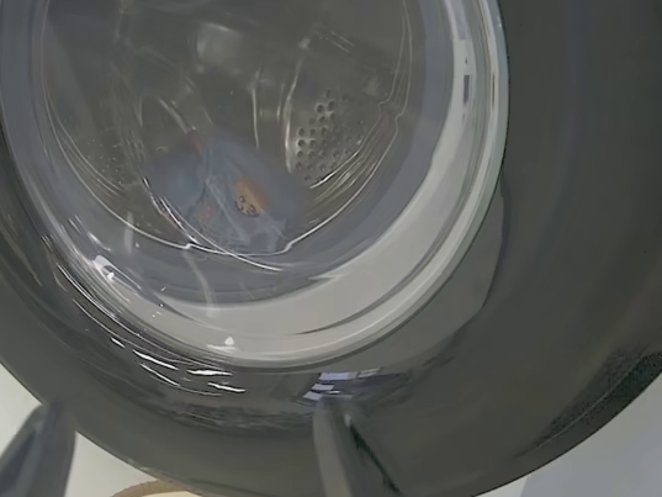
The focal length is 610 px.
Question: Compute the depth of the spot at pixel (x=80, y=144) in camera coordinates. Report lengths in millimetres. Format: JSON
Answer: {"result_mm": 423}

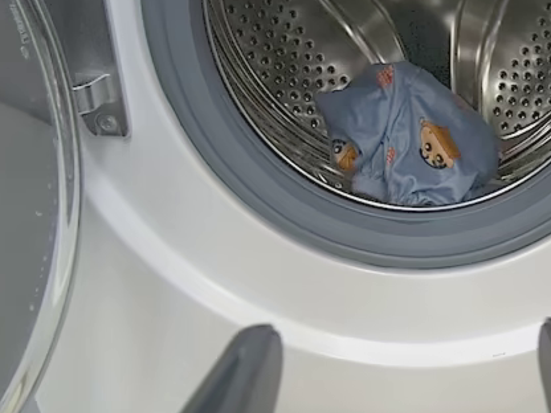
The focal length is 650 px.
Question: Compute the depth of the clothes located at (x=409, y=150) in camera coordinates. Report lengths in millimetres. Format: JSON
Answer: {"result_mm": 562}

